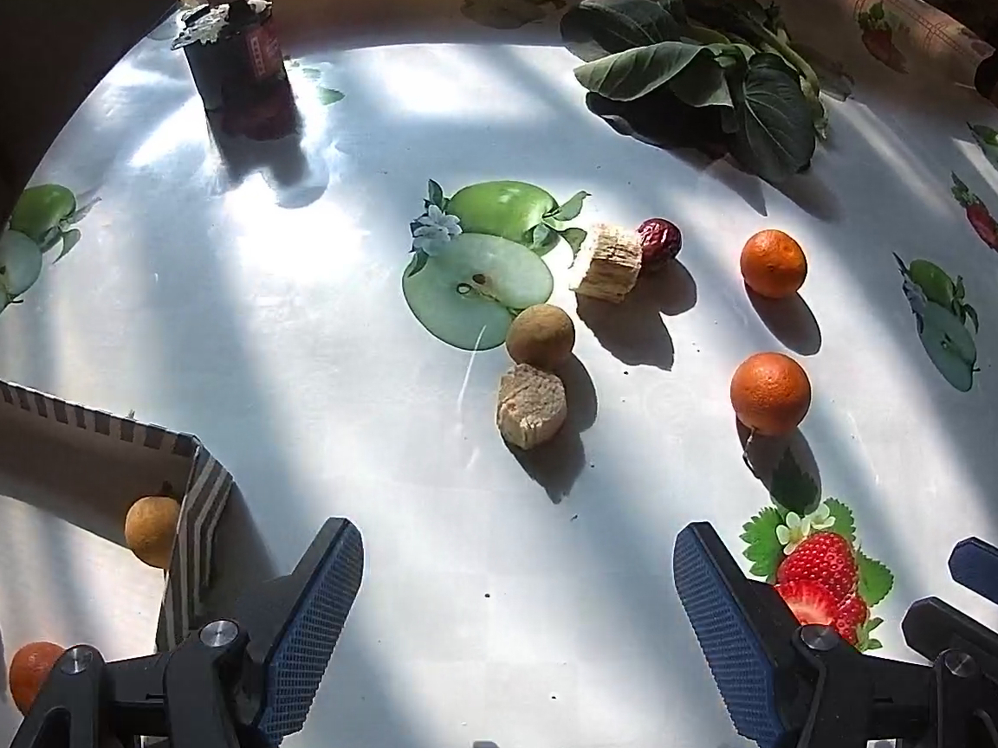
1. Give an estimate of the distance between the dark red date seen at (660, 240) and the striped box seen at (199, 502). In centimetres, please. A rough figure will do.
~20 cm.
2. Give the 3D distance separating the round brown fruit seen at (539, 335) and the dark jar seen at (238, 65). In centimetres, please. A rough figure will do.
~24 cm.
